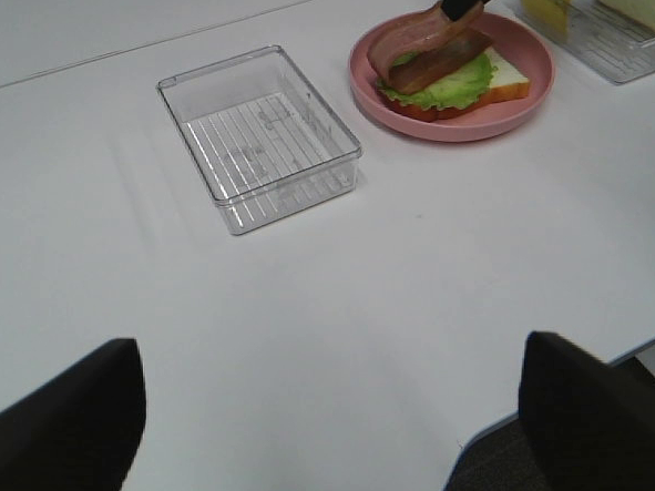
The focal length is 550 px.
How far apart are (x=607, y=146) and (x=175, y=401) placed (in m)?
0.438

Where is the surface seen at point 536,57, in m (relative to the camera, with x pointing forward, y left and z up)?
(0.567, -0.218, 0.196)

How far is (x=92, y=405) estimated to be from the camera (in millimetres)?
97

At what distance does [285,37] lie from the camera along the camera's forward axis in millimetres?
663

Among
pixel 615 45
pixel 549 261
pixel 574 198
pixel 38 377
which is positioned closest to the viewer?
pixel 38 377

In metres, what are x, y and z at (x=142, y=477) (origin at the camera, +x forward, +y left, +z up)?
(0.348, 0.115, -0.144)

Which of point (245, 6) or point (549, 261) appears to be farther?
point (245, 6)

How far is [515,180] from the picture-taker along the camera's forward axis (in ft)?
1.617

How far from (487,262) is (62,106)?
1.553ft

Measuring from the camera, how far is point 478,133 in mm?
509

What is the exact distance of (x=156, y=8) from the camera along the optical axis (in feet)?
2.371

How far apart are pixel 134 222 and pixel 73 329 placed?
4.30 inches

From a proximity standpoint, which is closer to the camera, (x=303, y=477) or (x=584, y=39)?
(x=303, y=477)

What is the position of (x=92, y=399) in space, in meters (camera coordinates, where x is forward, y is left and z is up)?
(0.097, 0.041, -0.027)

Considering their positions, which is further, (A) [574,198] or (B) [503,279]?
(A) [574,198]

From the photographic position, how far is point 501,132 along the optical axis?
1.693 feet

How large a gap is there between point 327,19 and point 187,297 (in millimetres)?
427

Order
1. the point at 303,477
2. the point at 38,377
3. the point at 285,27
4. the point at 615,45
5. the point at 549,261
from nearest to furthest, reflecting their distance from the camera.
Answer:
the point at 303,477 → the point at 38,377 → the point at 549,261 → the point at 615,45 → the point at 285,27

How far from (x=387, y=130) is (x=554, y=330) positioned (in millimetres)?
254

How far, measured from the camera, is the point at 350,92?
0.589m

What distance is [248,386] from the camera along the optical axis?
38.2 cm

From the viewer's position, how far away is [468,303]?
414 millimetres

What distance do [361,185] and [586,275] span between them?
200 mm
